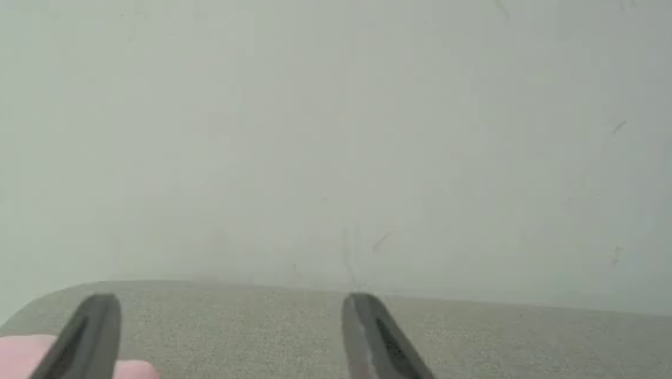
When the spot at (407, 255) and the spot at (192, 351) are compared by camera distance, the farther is the spot at (407, 255).
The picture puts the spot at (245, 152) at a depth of 23.2 inches.
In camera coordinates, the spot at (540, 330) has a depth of 17.3 inches.
